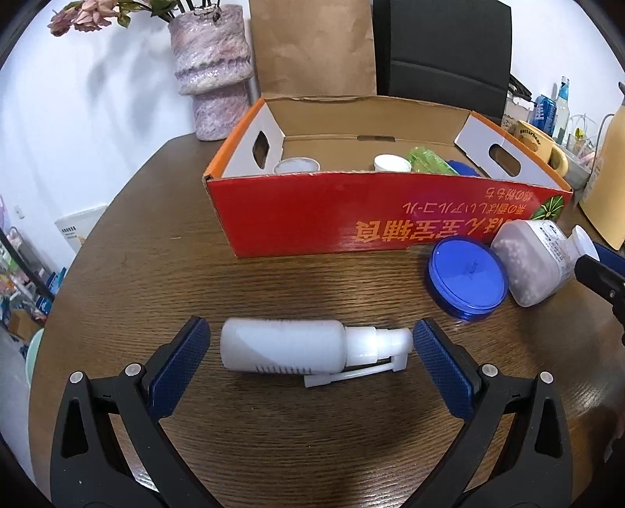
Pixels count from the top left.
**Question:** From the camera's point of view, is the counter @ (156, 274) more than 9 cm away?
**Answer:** Yes.

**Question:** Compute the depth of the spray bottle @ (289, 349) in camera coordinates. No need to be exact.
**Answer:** 10 cm.

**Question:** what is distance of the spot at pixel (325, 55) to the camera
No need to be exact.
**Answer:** 30 cm.

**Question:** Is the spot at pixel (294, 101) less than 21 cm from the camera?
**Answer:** No.

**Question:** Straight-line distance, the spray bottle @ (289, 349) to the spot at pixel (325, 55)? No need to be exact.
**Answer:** 41 cm.

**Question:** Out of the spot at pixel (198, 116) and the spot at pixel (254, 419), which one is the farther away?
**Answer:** The spot at pixel (198, 116).

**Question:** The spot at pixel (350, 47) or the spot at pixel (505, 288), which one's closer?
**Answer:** The spot at pixel (505, 288).

